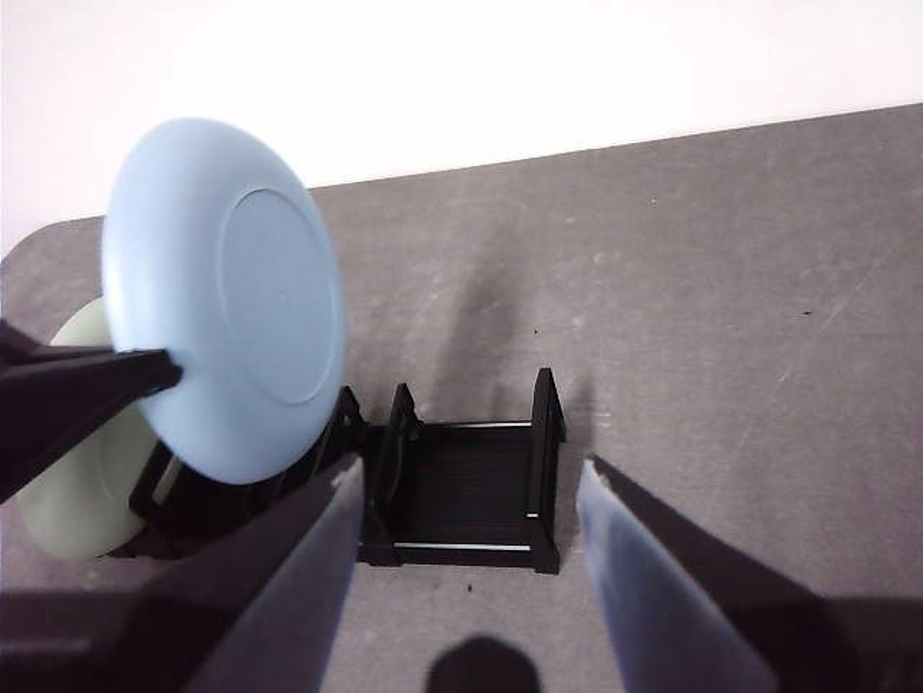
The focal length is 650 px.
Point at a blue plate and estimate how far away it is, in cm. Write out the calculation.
Position in the image: (222, 275)
Edges: (188, 119), (259, 478)
Size in the image = √((259 - 188)² + (478 - 119)²) = 366 px
Physical size ≈ 17.0 cm
Distance from the camera = focal length · physical size / size in the image = 650 · 17.0 / 366 = 30.2 cm
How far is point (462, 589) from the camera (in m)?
0.45
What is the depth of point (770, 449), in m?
0.47
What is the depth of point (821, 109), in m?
0.71
